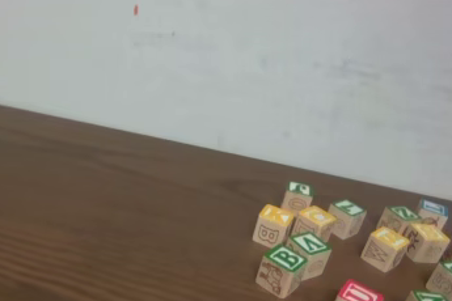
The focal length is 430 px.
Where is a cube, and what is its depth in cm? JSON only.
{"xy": [383, 251], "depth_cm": 41.3}
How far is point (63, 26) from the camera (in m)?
0.58
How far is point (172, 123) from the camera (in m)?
0.62
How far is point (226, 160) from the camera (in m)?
0.59
